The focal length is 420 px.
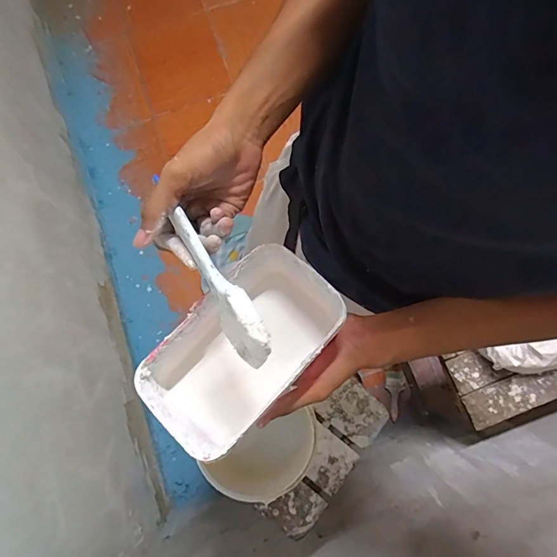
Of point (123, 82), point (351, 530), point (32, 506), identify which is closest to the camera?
point (32, 506)

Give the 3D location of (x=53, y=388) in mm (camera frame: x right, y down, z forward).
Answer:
(-498, 244, 937)

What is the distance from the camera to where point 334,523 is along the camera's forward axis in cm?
93.7

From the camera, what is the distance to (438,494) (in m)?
0.90

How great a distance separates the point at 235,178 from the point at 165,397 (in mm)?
226

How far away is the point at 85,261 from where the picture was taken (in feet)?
4.46

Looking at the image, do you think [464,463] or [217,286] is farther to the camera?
[464,463]

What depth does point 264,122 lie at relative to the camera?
388 millimetres

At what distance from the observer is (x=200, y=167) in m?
0.34

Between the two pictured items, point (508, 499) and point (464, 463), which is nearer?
point (508, 499)

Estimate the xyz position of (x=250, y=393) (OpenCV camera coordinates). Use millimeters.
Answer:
(-28, 116, 426)

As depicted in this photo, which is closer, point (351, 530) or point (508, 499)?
point (508, 499)

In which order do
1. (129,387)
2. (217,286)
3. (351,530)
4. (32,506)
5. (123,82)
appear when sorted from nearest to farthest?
(217,286) < (32,506) < (351,530) < (129,387) < (123,82)

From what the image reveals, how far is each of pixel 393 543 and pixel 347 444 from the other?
0.19 metres

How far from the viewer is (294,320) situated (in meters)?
0.44

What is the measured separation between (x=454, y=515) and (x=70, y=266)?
1.15 m

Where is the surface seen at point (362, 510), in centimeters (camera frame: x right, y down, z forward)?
(19.1, 52.6, 95.9)

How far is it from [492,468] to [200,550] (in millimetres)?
707

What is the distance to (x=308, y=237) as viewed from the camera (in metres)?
0.58

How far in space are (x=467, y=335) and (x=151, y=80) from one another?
5.498ft

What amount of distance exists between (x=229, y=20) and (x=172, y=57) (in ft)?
0.94

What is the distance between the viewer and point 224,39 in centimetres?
173.0

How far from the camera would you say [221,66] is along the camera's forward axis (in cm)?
171.4
